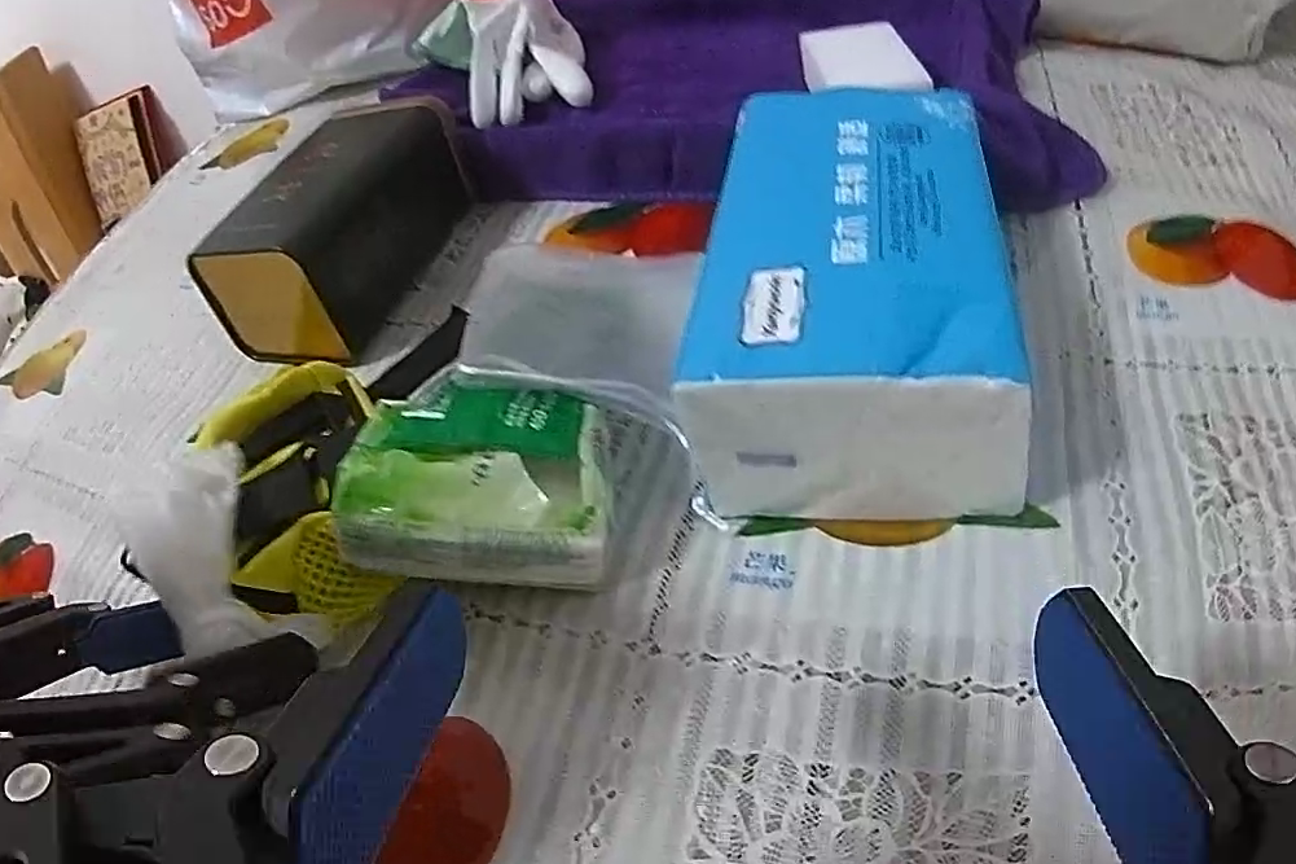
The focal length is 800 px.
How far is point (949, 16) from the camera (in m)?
0.420
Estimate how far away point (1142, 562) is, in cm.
19.3
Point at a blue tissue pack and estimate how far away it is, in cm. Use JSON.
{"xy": [851, 364], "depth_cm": 18.4}
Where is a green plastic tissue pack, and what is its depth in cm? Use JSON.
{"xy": [477, 481], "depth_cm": 19.4}
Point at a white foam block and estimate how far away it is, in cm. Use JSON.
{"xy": [865, 55], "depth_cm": 36.2}
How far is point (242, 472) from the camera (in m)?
0.230
